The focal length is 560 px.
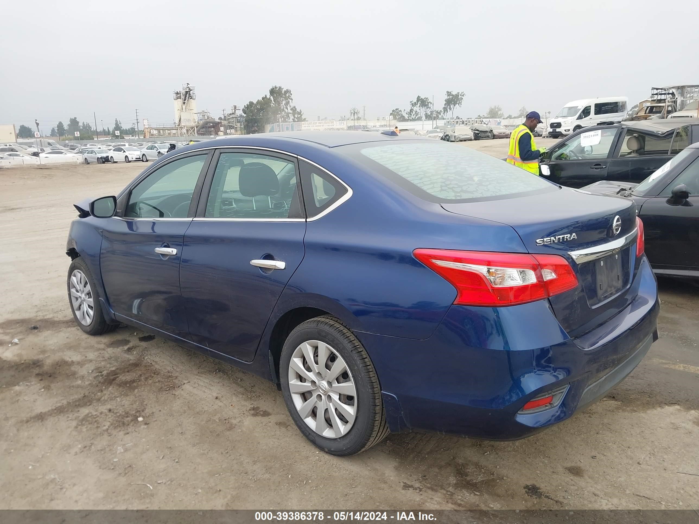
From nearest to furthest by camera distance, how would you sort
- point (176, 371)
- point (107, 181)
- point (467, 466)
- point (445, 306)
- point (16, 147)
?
point (445, 306), point (467, 466), point (176, 371), point (107, 181), point (16, 147)

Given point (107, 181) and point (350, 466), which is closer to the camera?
point (350, 466)

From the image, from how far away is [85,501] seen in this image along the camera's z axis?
2.67 m

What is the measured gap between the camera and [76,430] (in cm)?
333

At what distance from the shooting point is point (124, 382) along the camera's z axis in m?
3.95

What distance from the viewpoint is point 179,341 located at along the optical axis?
12.6 feet

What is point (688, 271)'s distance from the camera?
516 cm

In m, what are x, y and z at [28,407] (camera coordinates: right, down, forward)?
(-2.10, 0.95, 3.64)

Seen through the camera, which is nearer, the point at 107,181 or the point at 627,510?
the point at 627,510

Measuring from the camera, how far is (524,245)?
90.5 inches

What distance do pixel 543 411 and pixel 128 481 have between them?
2046mm

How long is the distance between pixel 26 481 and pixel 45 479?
0.09 metres

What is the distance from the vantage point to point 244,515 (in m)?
2.53

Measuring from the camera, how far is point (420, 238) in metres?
2.45

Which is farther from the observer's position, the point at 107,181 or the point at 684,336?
the point at 107,181

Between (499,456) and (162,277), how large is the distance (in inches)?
94.2

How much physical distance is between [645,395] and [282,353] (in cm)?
228

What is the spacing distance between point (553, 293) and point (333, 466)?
1428mm

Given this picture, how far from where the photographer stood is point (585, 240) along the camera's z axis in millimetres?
2512

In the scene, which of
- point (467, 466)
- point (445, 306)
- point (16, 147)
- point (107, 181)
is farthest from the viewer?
point (16, 147)

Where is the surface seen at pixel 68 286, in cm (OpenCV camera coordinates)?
(-252, 22, 498)

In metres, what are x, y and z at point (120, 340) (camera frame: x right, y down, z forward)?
(-1.96, 0.67, 4.78)

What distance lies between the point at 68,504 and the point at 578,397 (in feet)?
7.91
